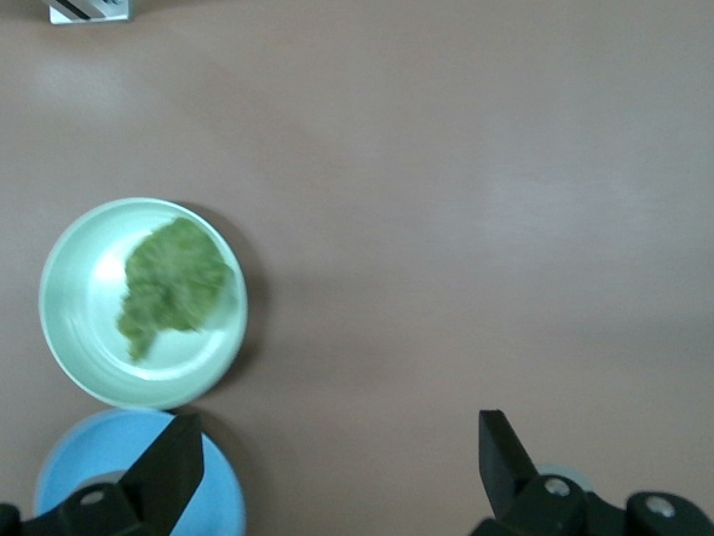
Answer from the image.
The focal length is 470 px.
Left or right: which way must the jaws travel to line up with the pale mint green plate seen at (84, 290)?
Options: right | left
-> left
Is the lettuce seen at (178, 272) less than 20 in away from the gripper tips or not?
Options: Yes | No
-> Yes
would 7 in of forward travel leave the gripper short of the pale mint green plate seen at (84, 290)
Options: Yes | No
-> Yes
